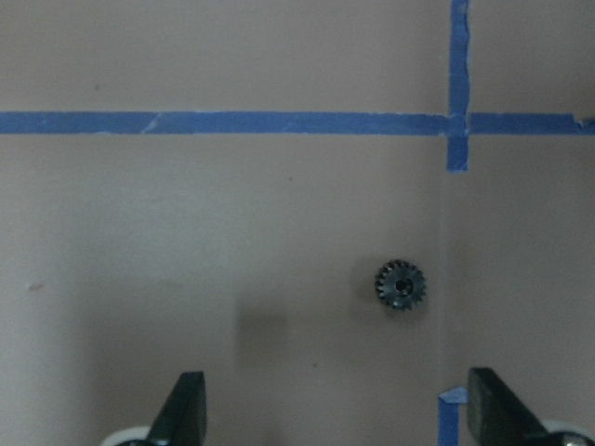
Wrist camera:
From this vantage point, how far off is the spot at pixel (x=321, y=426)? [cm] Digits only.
20.1
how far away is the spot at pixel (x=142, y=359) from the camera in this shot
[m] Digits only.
0.198
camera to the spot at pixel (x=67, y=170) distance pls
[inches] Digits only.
7.6
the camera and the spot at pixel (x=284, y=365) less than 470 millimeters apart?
yes
